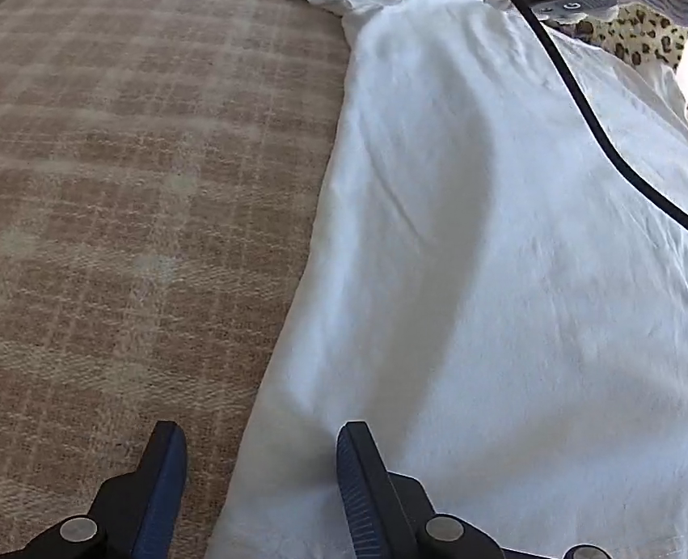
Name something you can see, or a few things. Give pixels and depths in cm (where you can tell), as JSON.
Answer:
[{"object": "beige plaid blanket", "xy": [14, 223], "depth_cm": 13.8}, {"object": "black cable", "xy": [634, 177]}, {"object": "white T-shirt", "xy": [499, 256], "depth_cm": 18.2}]

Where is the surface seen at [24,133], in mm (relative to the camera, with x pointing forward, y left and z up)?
(161, 123, 60)

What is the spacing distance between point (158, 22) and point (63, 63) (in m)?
0.07

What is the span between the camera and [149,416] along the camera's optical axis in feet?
0.39

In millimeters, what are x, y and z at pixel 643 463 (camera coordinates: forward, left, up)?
(142, -107, -60)

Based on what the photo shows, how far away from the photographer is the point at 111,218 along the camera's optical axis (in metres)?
0.15

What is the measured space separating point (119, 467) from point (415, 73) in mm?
245

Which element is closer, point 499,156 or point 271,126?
point 271,126

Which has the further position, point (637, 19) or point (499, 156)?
point (637, 19)

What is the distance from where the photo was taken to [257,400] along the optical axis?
0.12 meters

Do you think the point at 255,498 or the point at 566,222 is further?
the point at 566,222

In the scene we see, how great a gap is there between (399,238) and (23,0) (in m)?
0.28

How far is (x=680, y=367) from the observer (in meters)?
0.18

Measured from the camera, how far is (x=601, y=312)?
182mm

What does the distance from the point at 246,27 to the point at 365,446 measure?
0.24 m

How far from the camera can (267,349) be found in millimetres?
139

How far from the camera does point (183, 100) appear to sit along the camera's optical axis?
0.20 m

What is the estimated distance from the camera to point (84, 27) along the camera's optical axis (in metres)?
0.22
